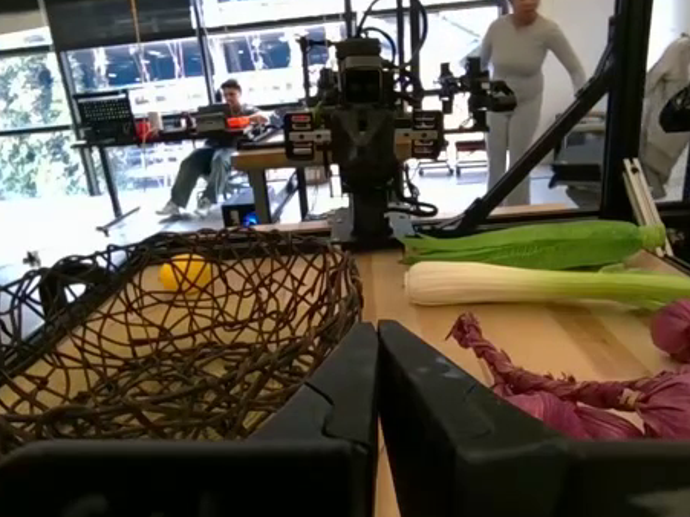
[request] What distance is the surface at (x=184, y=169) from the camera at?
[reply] 3.6 m.
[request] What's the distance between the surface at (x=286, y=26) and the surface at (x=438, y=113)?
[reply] My estimate is 3.5 m.
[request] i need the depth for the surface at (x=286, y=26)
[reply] Roughly 3.7 m.
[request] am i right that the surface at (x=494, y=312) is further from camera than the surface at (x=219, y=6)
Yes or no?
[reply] No
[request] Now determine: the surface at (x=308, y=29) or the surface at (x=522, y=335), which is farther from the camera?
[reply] Farther: the surface at (x=308, y=29)
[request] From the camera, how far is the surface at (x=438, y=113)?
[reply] Estimated at 0.6 m.
